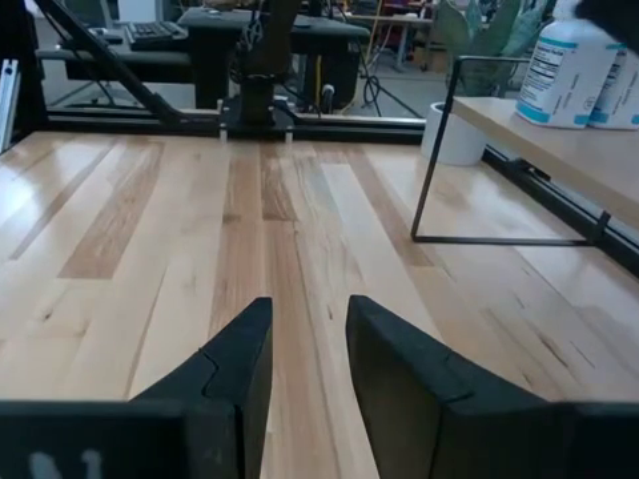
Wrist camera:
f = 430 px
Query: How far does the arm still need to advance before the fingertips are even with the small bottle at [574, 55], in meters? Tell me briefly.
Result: 0.21 meters.
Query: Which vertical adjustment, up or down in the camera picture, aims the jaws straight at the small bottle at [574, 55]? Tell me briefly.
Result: Up, in the image.
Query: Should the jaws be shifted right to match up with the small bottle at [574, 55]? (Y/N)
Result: Y.
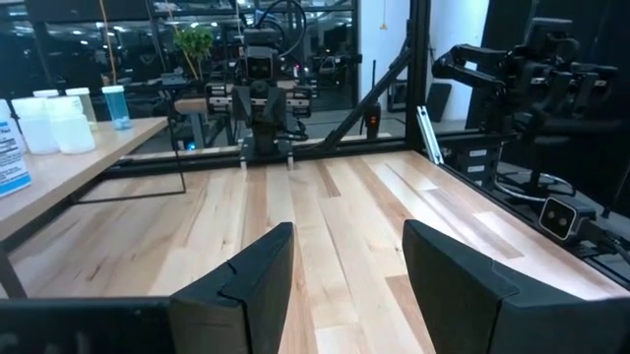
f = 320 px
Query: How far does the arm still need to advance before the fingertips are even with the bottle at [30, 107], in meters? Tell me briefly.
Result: 0.25 meters.
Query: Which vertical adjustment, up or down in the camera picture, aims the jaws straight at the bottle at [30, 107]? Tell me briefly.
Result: Up, in the image.
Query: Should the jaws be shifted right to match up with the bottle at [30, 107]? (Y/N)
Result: N.
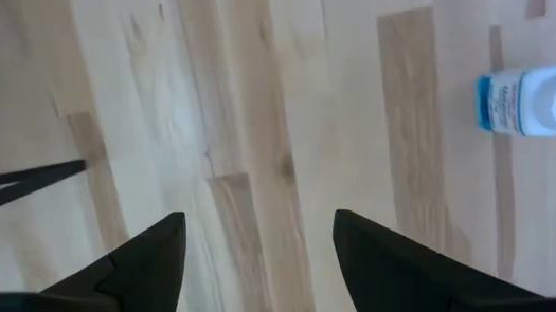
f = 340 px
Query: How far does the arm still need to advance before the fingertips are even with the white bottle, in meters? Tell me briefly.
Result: 0.15 meters.
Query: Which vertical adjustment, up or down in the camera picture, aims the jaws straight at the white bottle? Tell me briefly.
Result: Up, in the image.
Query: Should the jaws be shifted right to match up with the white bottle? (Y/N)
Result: Y.
